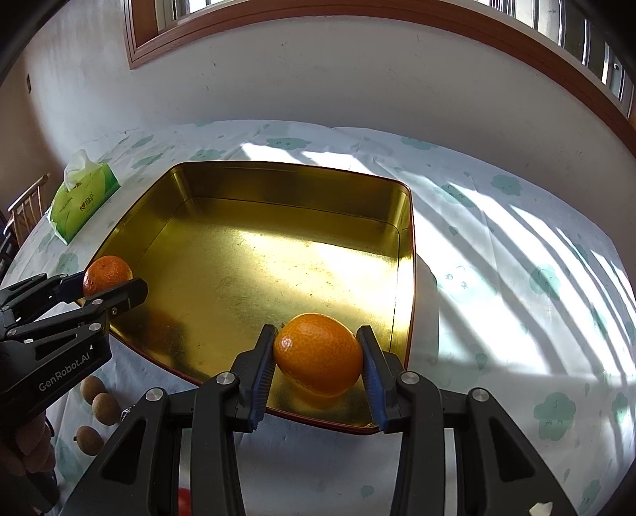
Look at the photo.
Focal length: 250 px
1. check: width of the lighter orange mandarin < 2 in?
Yes.
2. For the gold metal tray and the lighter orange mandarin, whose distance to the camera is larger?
The gold metal tray.
